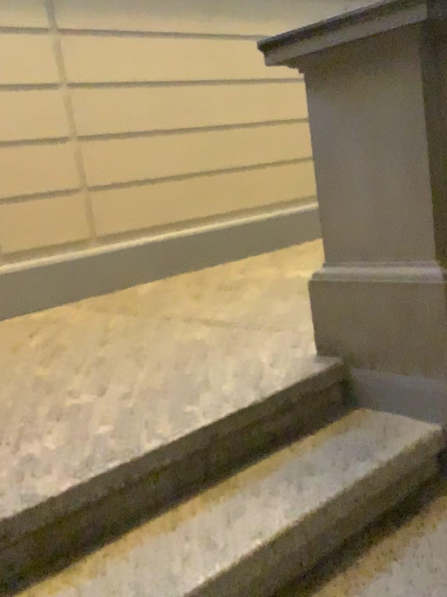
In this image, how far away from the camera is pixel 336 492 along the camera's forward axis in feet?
5.34

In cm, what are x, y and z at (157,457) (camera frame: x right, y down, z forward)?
(-16, 39, 168)

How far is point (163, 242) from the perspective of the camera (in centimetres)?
452

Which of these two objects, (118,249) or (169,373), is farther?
(118,249)

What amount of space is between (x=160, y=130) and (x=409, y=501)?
131 inches

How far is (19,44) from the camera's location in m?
3.88

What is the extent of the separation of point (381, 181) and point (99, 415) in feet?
3.39

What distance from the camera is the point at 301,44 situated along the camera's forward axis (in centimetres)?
193

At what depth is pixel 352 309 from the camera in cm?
207

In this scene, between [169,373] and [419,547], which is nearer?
[419,547]

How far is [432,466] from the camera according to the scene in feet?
6.21

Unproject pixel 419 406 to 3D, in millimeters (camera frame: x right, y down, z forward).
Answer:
(561, 308, 1951)

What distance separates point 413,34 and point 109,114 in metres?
2.85

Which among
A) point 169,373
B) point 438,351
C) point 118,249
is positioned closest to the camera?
point 438,351

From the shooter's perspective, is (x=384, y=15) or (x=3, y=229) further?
(x=3, y=229)

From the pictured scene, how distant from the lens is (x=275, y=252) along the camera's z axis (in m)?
4.85

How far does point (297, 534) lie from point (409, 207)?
920 millimetres

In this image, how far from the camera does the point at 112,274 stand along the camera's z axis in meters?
4.24

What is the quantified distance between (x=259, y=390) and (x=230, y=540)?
57cm

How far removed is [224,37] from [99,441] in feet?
12.7

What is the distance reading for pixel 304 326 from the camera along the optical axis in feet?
8.72

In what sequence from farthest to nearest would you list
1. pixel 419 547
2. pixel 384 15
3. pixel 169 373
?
pixel 169 373 > pixel 384 15 > pixel 419 547

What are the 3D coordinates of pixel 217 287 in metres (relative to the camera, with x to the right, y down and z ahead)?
(-0.03, -0.06, 3.77)
